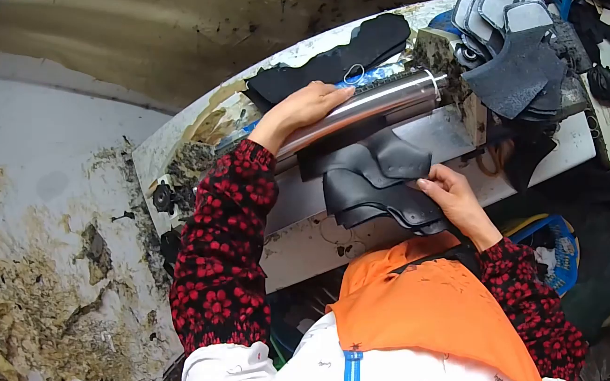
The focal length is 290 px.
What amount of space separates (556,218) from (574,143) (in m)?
0.554

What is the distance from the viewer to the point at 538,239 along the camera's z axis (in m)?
0.944

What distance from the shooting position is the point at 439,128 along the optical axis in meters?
0.412

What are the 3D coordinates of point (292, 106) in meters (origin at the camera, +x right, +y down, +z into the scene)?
(-0.020, -0.111, 0.367)

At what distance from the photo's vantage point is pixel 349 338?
0.692ft

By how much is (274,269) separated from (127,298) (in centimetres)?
40.6

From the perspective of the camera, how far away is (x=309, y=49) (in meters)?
0.605

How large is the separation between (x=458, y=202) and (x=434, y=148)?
100mm

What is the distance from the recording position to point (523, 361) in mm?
157

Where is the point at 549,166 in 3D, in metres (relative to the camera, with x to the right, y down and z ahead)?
(0.572, -0.082, 0.501)

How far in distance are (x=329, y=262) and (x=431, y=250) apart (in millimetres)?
246

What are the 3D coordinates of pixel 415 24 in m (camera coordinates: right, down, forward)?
(0.232, -0.403, 0.557)

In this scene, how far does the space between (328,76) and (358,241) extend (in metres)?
0.361

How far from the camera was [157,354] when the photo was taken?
58.2cm

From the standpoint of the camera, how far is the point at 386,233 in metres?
0.595

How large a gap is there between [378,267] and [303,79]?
398 mm

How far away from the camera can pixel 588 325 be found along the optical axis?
0.958 m

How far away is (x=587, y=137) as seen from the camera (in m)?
0.461
